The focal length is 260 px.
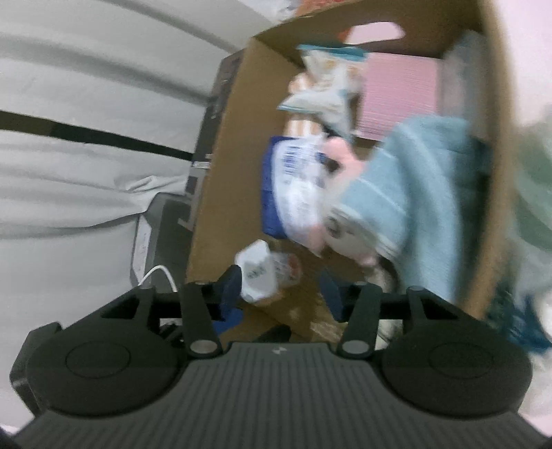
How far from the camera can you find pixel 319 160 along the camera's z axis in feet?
0.876

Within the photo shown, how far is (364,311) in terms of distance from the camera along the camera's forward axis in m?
0.073

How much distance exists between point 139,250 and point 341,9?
1.176 m

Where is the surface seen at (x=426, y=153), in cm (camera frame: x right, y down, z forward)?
(9.9, -3.9, 15.3)

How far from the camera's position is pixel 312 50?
0.263 m

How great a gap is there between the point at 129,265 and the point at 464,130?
1.310 meters

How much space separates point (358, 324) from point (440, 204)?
0.118m

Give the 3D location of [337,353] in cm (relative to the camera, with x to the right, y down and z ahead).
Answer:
(1.4, 3.6, 5.7)

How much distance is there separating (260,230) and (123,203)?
2.921 feet

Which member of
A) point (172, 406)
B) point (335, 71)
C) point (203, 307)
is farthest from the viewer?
point (335, 71)

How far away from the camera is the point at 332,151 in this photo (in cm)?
23.4

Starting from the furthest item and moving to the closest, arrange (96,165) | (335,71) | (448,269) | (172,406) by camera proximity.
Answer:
(96,165) → (335,71) → (448,269) → (172,406)

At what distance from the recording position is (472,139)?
136mm

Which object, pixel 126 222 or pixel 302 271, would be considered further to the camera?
pixel 126 222

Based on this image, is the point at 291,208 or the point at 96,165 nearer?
the point at 291,208

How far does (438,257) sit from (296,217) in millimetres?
160

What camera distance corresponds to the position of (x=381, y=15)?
0.564ft

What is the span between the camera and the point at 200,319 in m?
0.068

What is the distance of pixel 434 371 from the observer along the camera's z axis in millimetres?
42

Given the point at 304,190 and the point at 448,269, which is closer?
the point at 448,269

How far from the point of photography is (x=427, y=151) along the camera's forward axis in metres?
0.154

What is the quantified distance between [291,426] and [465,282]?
15.0 centimetres

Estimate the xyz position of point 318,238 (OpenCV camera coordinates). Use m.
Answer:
(0.041, 0.028, 0.272)
